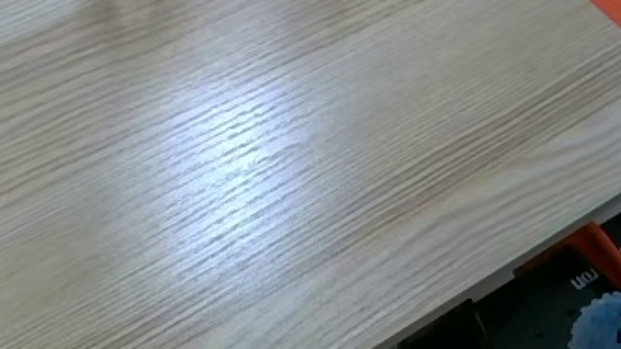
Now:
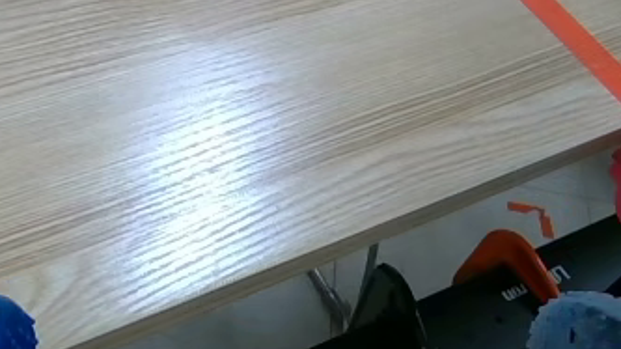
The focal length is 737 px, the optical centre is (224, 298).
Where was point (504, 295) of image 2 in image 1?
[573, 284]
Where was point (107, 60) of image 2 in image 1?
[110, 144]
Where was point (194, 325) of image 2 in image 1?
hidden
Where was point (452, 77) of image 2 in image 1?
[503, 102]
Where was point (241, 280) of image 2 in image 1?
out of view
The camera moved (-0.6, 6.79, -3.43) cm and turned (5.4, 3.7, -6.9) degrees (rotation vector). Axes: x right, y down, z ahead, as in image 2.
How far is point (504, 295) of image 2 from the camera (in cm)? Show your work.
In image 1: (573, 284)
Lens distortion: small
Corrected for the turn = (573, 284) rotated by (-5.4, -3.7, 6.9) degrees = (513, 391)
Parallax in y = 391 - 295 = 96 px
Pixels from centre = 391 - 298 = 93 px
Depth = (focal length * move down - pixels from centre * move ahead) / parallax = (737 * 6.79 - 93 * (-3.43)) / 96 = (5004.23 - (-318.99)) / 96 = 5323.22 / 96 = 55.5 cm
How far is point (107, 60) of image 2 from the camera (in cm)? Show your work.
In image 1: (110, 144)
Lens distortion: small
Corrected for the turn = (110, 144) rotated by (-5.4, -3.7, 6.9) degrees = (78, 199)
Parallax in y = 199 - 60 = 139 px
Pixels from centre = 199 - 298 = -99 px
Depth = (focal length * move down - pixels from centre * move ahead) / parallax = (737 * 6.79 - (-99) * (-3.43)) / 139 = (5004.23 - 339.57) / 139 = 4664.66 / 139 = 33.6 cm
